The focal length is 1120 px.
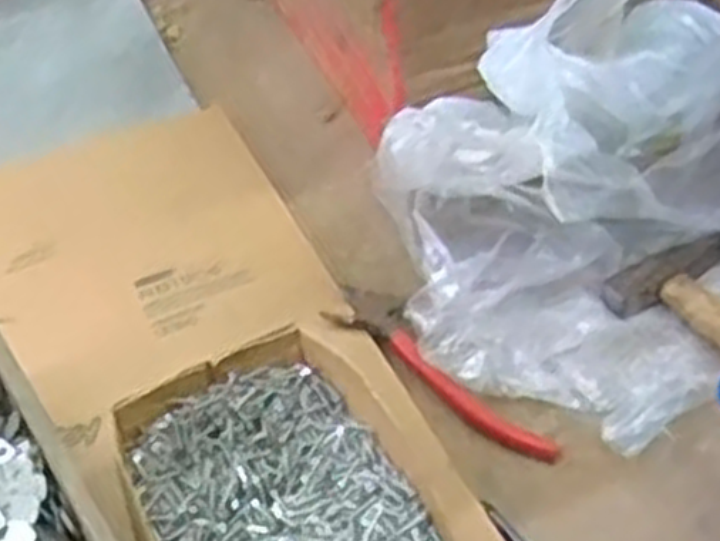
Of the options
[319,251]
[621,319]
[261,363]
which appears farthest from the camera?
[319,251]

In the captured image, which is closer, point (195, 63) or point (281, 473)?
point (281, 473)

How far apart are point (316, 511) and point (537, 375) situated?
0.462ft

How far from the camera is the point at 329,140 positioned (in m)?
0.744

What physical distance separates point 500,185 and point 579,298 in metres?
0.087

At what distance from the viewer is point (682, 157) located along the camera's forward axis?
58.0 centimetres

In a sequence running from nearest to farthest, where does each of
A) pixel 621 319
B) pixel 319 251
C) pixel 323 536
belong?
pixel 323 536
pixel 621 319
pixel 319 251

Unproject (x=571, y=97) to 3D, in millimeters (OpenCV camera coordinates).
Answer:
(109, -89, 576)

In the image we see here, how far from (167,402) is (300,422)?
0.062 metres

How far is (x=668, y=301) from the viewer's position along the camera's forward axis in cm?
58.2

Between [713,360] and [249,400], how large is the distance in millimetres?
232

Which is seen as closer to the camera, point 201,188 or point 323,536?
point 323,536

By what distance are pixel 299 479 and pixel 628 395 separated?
165 mm

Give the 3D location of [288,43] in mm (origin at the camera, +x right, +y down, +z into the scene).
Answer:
(-54, -170, 834)

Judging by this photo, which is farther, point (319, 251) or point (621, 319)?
point (319, 251)

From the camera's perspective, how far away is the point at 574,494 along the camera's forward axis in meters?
0.513

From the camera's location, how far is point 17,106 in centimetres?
78.9

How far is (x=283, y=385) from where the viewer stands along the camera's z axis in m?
0.519

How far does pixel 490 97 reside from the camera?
0.612 m

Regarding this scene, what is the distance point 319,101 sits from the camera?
777 millimetres

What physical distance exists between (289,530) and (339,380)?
0.232 feet

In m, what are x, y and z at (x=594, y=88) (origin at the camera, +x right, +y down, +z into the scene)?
(0.119, -0.092, 0.568)

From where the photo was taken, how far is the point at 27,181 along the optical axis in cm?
71.6
